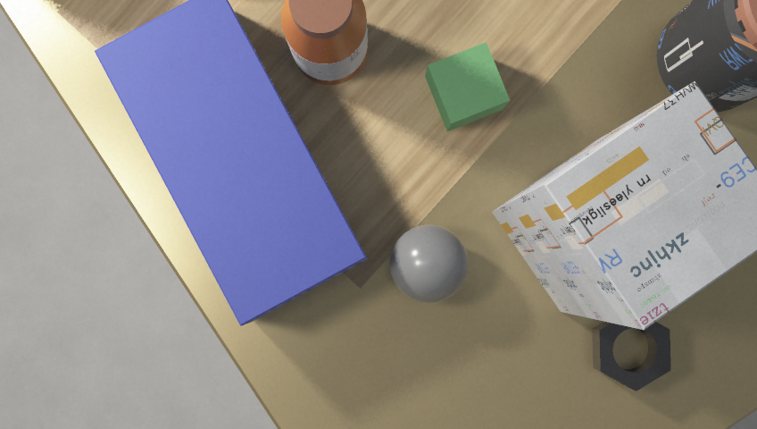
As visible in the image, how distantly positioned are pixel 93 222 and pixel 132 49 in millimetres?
818

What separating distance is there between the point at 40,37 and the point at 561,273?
325 mm

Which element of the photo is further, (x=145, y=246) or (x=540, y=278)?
(x=145, y=246)

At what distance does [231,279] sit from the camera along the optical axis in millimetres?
557

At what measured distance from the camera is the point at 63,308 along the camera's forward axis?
4.389ft

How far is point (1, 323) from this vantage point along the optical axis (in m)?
1.337

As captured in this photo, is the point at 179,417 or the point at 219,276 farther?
the point at 179,417

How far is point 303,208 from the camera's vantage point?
55.9 cm

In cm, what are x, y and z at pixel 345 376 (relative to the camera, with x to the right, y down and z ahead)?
(-1.9, 9.1, 61.3)

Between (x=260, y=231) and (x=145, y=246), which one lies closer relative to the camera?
(x=260, y=231)

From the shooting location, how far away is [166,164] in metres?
0.560

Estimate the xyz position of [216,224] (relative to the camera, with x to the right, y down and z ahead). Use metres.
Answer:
(-0.083, 0.005, 0.558)

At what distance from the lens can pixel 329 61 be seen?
0.552 metres

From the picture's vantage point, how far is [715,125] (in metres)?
0.425

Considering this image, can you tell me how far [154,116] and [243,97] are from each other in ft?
0.153

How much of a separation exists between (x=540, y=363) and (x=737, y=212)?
21.3cm

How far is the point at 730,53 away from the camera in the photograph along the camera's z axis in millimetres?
508
